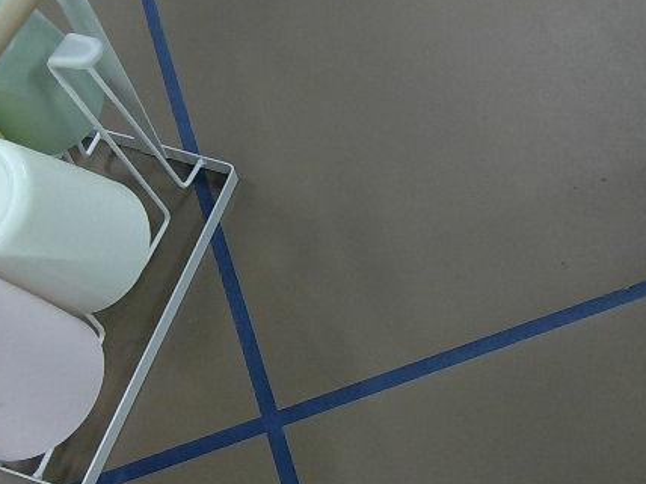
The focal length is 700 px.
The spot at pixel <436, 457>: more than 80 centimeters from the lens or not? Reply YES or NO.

NO.

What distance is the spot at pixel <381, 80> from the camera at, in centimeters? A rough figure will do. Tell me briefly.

The spot at pixel <381, 80> lies at roughly 52 centimeters from the camera.

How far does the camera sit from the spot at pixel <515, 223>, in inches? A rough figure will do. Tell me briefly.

The camera is separated from the spot at pixel <515, 223> by 18 inches.

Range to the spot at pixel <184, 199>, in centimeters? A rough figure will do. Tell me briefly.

In camera coordinates, the spot at pixel <184, 199> has a depth of 49 centimeters.

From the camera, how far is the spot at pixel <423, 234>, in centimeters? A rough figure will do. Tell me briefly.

In camera coordinates, the spot at pixel <423, 234> has a depth of 46 centimeters.

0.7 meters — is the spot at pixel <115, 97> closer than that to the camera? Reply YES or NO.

YES.

